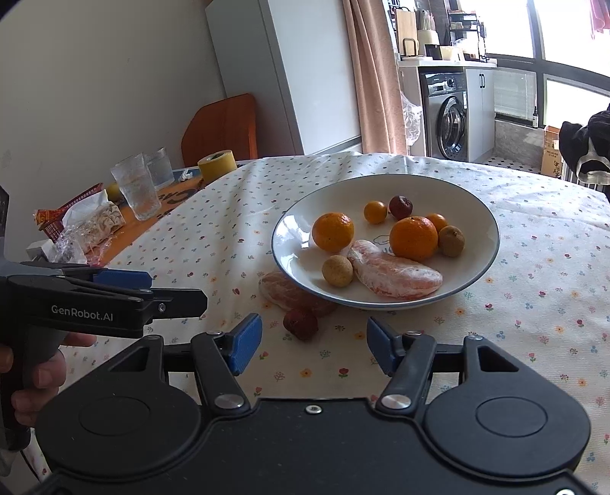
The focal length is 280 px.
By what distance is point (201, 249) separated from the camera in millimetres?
339

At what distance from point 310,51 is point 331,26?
0.169 meters

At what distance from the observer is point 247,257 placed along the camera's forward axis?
0.295 meters

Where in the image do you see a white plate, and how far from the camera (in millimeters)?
[479,262], 190 millimeters

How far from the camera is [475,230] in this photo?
0.227 m

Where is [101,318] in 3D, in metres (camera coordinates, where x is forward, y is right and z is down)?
(0.103, -0.099, 0.032)

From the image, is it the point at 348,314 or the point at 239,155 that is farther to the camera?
the point at 239,155

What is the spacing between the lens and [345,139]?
1.137 meters

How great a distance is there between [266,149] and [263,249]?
3.160 ft

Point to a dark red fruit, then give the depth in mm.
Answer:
[300,323], 197 mm

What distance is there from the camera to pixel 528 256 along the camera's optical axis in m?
0.218

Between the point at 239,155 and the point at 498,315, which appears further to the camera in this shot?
the point at 239,155

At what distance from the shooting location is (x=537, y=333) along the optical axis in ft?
0.510

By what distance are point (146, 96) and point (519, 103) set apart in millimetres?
2837

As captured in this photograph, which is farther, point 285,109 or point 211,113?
point 211,113

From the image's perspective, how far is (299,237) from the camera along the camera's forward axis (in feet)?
0.919

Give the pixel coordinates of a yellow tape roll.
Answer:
[217, 165]

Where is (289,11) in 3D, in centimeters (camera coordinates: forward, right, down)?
(74.9, -8.3, -86.2)

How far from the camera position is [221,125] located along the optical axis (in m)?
1.112

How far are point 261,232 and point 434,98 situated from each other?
5.081 feet

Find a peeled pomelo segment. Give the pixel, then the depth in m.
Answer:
[397, 274], 0.202 m
